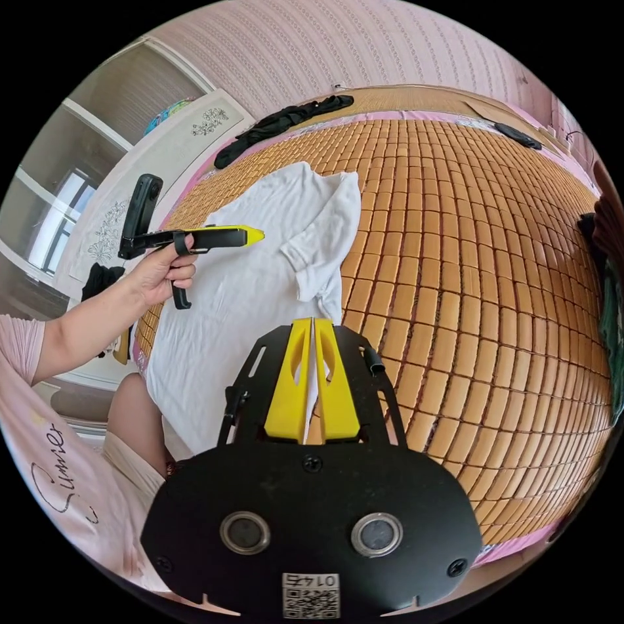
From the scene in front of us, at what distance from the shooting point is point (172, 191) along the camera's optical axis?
0.804 meters

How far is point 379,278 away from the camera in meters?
0.188

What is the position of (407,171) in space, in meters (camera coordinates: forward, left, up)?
(0.223, -0.152, 0.227)

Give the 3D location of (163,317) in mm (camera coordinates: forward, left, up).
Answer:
(357, 358, -11)

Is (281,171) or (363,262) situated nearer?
(363,262)

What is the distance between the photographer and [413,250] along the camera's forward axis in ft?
0.597

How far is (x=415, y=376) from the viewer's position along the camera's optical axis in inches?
5.53

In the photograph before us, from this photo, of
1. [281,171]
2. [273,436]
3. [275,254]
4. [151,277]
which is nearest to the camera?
[273,436]

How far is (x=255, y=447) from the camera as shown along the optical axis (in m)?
0.046

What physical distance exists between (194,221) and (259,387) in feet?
2.169

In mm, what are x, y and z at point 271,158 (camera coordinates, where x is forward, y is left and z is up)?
(445, 123, 472)

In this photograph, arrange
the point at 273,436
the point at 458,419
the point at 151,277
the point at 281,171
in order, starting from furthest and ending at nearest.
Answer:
the point at 281,171 > the point at 151,277 > the point at 458,419 > the point at 273,436

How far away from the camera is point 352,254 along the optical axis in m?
0.215

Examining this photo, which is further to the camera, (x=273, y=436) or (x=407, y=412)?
(x=407, y=412)

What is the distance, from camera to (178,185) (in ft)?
2.682

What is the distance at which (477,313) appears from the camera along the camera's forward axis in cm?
13.2

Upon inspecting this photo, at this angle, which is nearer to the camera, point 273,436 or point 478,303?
point 273,436

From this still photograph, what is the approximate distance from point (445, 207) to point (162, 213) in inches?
51.68

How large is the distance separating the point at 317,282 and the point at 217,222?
0.364 metres

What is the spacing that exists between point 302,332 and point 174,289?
227 mm

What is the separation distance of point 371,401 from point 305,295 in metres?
0.156

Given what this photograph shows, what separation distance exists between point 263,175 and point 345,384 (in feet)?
1.802

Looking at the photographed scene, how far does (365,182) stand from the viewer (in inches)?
9.85
